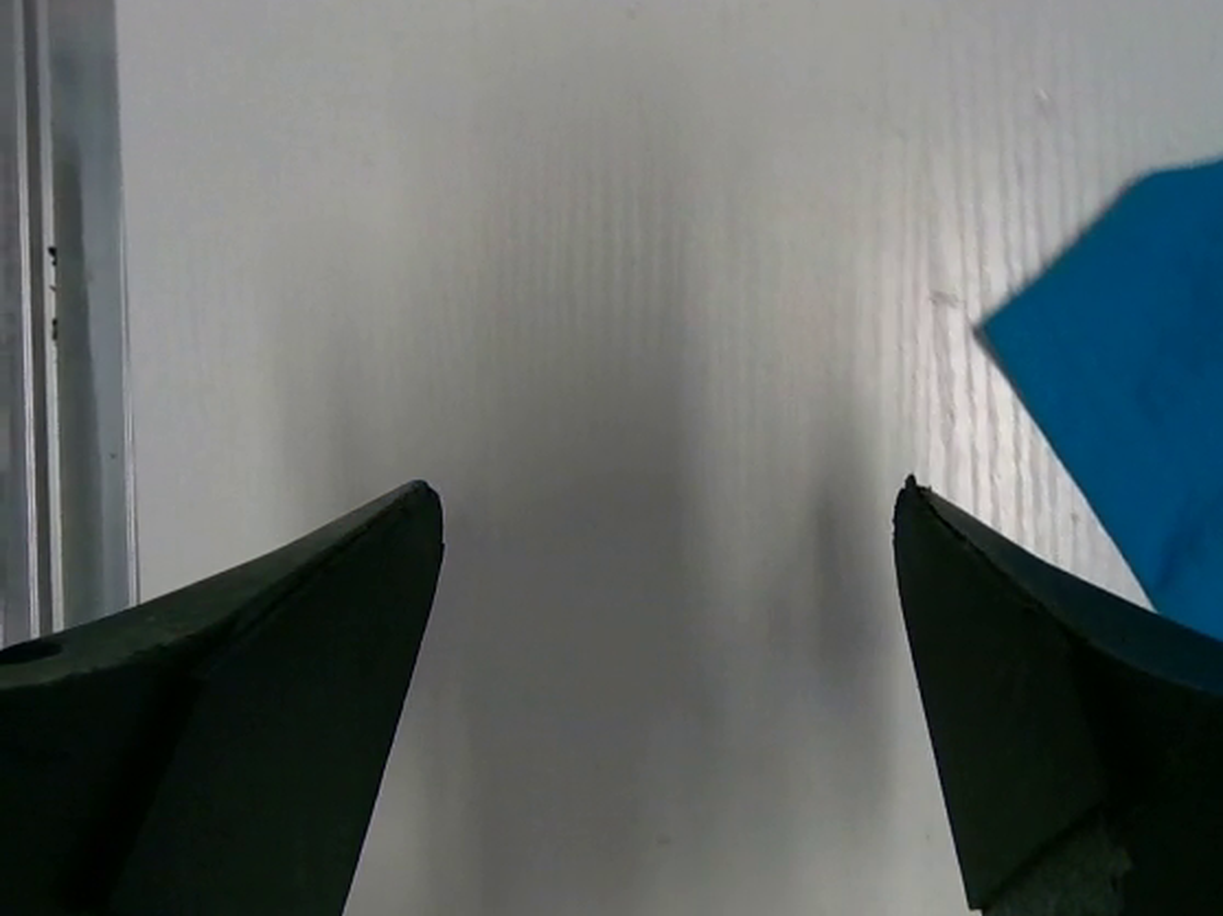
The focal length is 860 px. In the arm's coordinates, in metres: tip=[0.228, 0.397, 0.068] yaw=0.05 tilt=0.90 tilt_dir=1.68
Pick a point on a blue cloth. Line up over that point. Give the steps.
Blue cloth: at (1206, 353)
Where the gripper would land: (692, 483)
Gap right in the picture ≈ 0.113 m
Gap up in the picture ≈ 0.030 m
Picture right, in the arm's axes = (cos(yaw), sin(yaw)) = (cos(0.05), sin(0.05)) = (0.999, 0.050)
Picture up, in the arm's axes = (-sin(yaw), cos(yaw)) = (-0.050, 0.999)
Move = gap right * picture right + gap up * picture up = 0.113 * (0.999, 0.050) + 0.030 * (-0.050, 0.999) = (0.111, 0.036) m
Goal = tip + move = (0.228, 0.397) + (0.111, 0.036) = (0.339, 0.433) m
Distance to move = sqrt(0.111^2 + 0.036^2) = 0.117 m
Lined up to begin with (within 0.02 m)? 0.117 >= 0.02, so no
